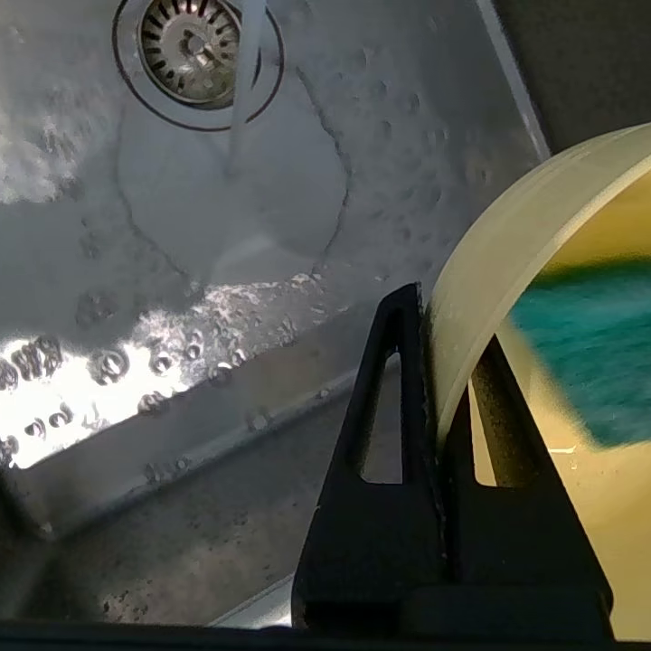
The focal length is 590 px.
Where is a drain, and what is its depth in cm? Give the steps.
Position in the image: (191, 40)
Edges: (140, 50), (236, 56)
Span in the image = √((236 − 140)² + (56 − 50)²) = 96 px
True span ≈ 6.4 cm
Depth = focal length × true span / span in the image = 590 × 6.4 / 96 = 39.3 cm
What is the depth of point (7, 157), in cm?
36.9
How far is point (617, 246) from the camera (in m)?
0.15
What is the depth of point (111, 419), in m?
0.39
